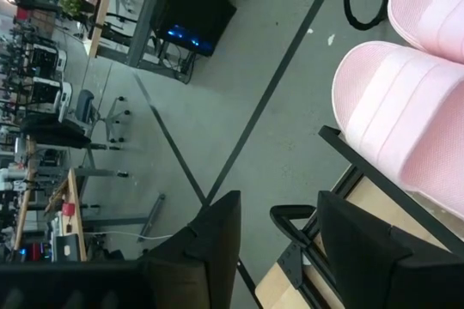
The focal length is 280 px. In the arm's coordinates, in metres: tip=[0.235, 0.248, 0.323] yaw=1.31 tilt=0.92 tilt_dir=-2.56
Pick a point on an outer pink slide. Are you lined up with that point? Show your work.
Outer pink slide: at (434, 123)
Where the gripper would land if it went straight down: (410, 210)
Error right in the image ≈ 0.031 m
Error up in the image ≈ 0.057 m
Image right, in the arm's axes = (cos(yaw), sin(yaw)) = (cos(1.31), sin(1.31)) = (0.258, 0.966)
Image up, in the arm's axes = (-sin(yaw), cos(yaw)) = (-0.966, 0.258)
Move = error right × image right + error up × image up = 0.031 × (0.258, 0.966) + 0.057 × (-0.966, 0.258) = (-0.047, 0.045) m
Goal = tip + move = (0.235, 0.248) + (-0.047, 0.045) = (0.188, 0.293) m
Distance to move = √((-0.047)² + 0.045²) = 0.065 m
Lined up (within 0.02 m)? 0.065 ≥ 0.02, so no
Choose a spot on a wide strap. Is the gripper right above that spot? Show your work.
Wide strap: at (392, 116)
Where the gripper would land if it went straight down: (410, 210)
Error right in the image ≈ 0.004 m
Error up in the image ≈ 0.068 m
Image right, in the arm's axes = (cos(yaw), sin(yaw)) = (cos(1.31), sin(1.31)) = (0.258, 0.966)
Image up, in the arm's axes = (-sin(yaw), cos(yaw)) = (-0.966, 0.258)
Move = error right × image right + error up × image up = 0.004 × (0.258, 0.966) + 0.068 × (-0.966, 0.258) = (-0.065, 0.021) m
Goal = tip + move = (0.235, 0.248) + (-0.065, 0.021) = (0.170, 0.269) m
Distance to move = √((-0.065)² + 0.021²) = 0.068 m
Lined up (within 0.02 m)? 0.068 ≥ 0.02, so no
